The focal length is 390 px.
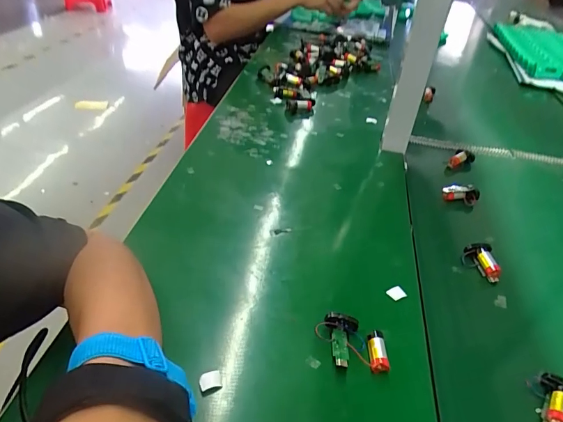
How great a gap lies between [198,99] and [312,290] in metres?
1.008

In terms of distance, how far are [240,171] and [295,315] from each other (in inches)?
9.75

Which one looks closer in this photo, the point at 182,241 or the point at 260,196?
the point at 182,241

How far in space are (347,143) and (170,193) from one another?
0.342 metres

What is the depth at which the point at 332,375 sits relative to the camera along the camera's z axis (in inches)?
14.19

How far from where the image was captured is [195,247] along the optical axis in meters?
0.468

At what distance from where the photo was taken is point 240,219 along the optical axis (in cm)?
50.0

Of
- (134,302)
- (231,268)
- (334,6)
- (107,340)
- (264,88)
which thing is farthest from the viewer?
(334,6)

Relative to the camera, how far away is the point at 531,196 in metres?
0.629

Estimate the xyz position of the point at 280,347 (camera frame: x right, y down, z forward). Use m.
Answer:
(-0.001, 0.129, 0.373)

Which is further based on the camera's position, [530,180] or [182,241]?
[530,180]

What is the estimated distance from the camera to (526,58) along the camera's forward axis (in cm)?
105.4

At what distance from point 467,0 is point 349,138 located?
74.40 inches

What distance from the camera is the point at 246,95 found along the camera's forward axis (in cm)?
76.6

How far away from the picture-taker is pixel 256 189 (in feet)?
1.779

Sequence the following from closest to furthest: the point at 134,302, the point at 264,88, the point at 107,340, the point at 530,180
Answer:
1. the point at 107,340
2. the point at 134,302
3. the point at 530,180
4. the point at 264,88

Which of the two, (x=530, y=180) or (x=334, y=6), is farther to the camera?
(x=334, y=6)

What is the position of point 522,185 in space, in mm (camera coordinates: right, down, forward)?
(399, -42, 650)

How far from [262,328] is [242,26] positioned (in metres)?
0.846

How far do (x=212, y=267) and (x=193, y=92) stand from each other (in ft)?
3.135

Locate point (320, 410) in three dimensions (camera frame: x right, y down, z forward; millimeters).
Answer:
(34, 175, 344)

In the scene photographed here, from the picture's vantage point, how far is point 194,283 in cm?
43.2

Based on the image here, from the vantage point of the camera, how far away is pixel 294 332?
0.387 metres
